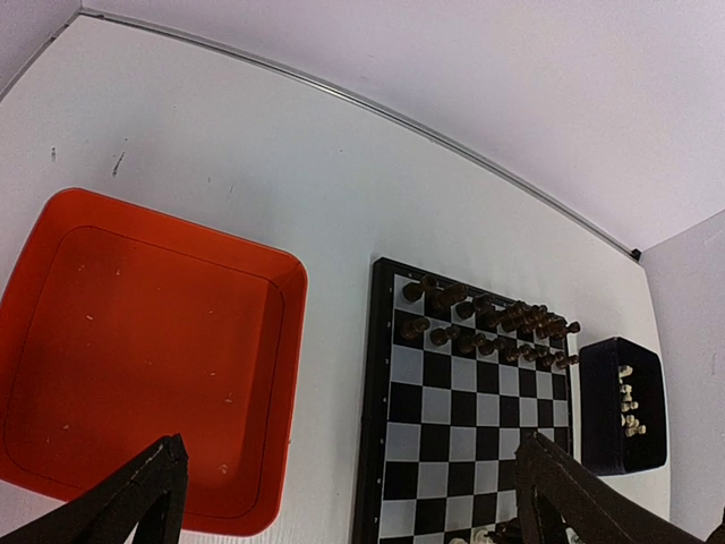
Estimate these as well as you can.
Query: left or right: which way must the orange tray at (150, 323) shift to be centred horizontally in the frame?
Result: right
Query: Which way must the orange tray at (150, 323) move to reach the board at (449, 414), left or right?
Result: right
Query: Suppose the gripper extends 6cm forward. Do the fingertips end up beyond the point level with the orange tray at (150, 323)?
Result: no
